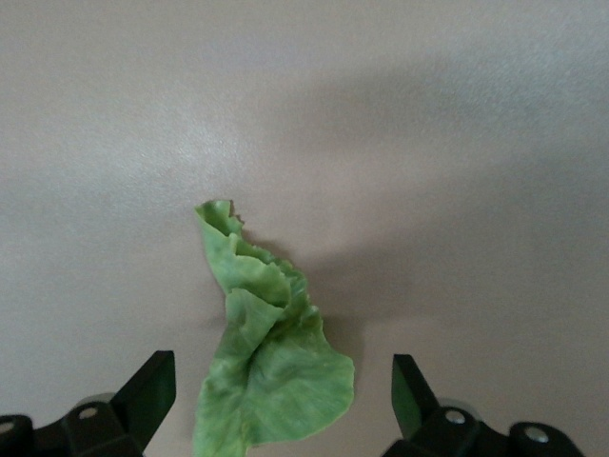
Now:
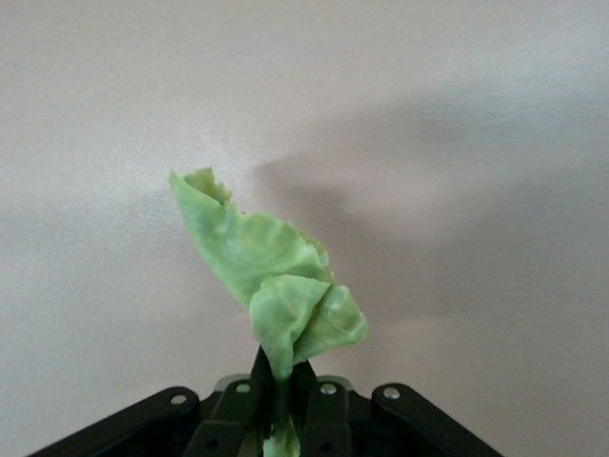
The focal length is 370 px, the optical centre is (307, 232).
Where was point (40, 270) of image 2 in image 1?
[6, 267]
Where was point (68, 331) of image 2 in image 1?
[43, 333]
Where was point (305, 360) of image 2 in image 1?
on the gripper
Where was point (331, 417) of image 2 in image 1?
on the gripper
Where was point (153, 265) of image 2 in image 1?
[133, 260]
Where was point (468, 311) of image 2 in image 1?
[482, 308]
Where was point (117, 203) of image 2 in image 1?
[89, 191]
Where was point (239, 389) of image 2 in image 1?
on the gripper
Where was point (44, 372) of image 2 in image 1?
[18, 376]
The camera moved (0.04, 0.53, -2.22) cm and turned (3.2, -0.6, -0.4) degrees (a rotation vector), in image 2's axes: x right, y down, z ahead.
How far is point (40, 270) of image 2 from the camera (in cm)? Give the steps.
Match in image 1: (6, 267)
Lens distortion: small
With the camera's turn undone = (6, 267) rotated by (-3.2, 0.6, 0.4) degrees = (10, 286)
Disparity in x = 10 - 40 = -30 px
Pixels from centre = 10 - 307 = -297 px
Depth = (focal length · move right - pixels from centre · move ahead) / disparity = (370 · 0.04 - (-297) · (-2.22)) / (-30) = (14.8 - 659.34) / (-30) = -644.54 / (-30) = 21.5 cm
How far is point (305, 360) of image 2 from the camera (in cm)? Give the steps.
Match in image 1: it moves with the camera, so can't triangulate
Depth by eye ≈ 13.8 cm
